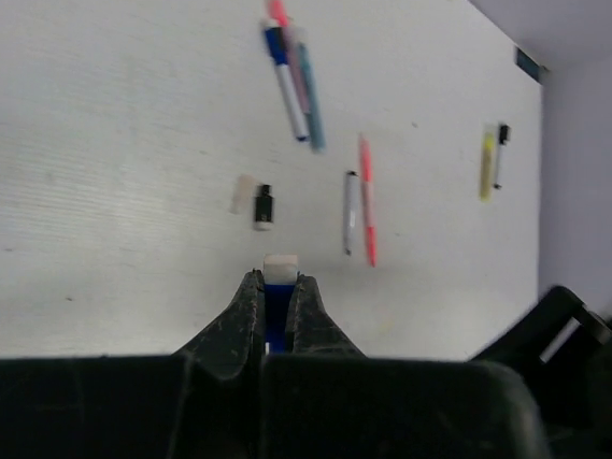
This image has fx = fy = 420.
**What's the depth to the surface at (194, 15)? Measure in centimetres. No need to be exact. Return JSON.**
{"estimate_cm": 34}

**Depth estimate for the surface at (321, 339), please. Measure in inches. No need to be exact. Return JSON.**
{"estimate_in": 3}

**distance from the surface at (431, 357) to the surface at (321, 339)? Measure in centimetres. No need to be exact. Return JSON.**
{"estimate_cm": 51}

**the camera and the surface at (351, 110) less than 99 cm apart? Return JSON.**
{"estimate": true}

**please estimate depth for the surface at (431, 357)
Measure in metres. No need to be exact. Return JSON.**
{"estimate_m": 0.55}

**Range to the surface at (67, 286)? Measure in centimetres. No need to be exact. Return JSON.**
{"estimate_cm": 28}

